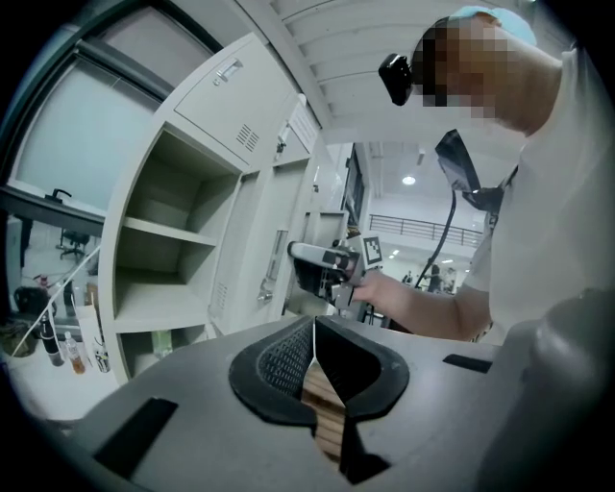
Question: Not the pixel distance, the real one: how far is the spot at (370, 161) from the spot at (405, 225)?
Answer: Best guess: 2937 millimeters.

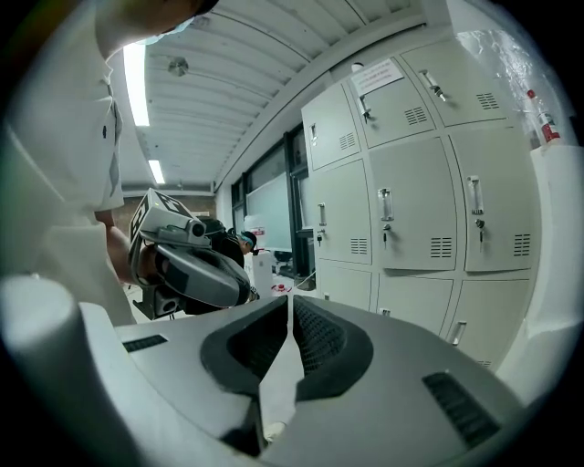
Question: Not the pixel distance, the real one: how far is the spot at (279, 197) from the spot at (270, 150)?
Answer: Best guess: 966 millimeters.

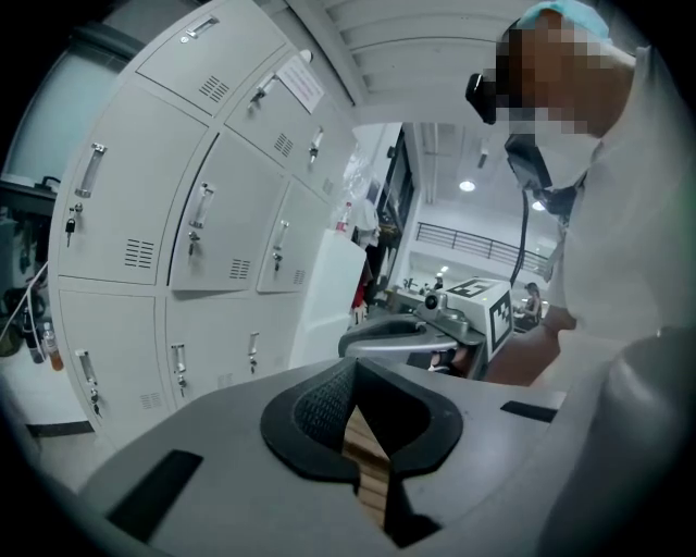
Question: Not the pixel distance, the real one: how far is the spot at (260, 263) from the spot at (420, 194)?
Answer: Best guess: 6173 millimeters.

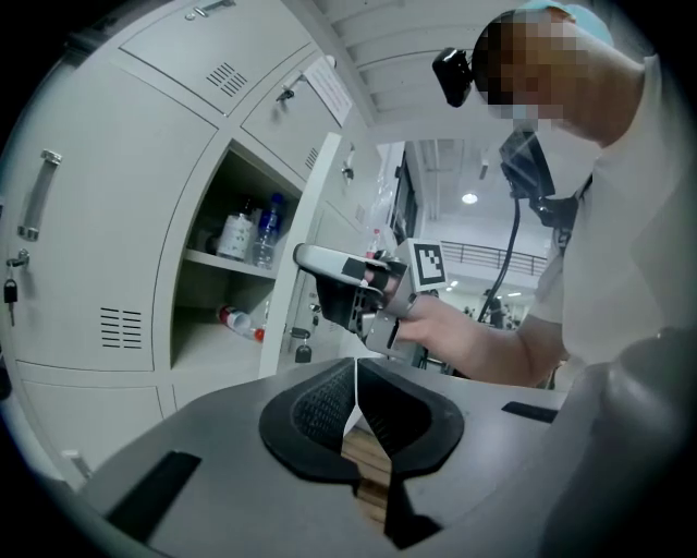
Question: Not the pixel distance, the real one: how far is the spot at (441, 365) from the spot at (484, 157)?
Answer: Best guess: 4714 millimeters.

